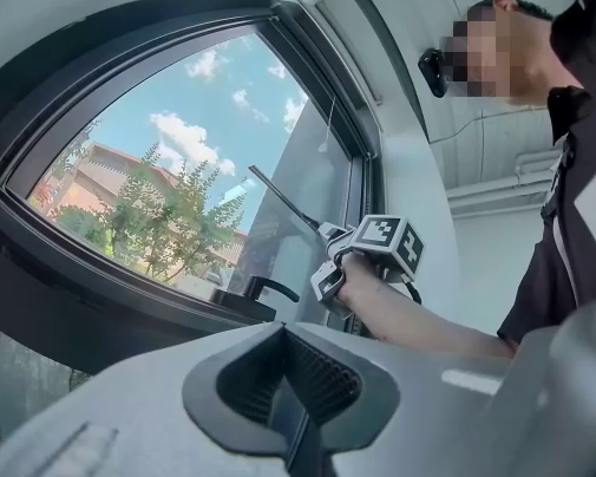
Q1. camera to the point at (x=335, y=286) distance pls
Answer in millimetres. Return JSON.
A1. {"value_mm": 257}

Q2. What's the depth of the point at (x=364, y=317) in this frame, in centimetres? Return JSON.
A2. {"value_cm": 22.5}

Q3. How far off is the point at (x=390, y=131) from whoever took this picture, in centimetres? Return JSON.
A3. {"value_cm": 84.7}

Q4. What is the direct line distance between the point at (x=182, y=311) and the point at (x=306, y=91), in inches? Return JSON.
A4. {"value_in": 29.5}

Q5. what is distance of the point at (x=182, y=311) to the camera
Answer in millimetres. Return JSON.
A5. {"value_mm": 140}

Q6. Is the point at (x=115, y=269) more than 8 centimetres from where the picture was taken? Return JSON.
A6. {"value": true}

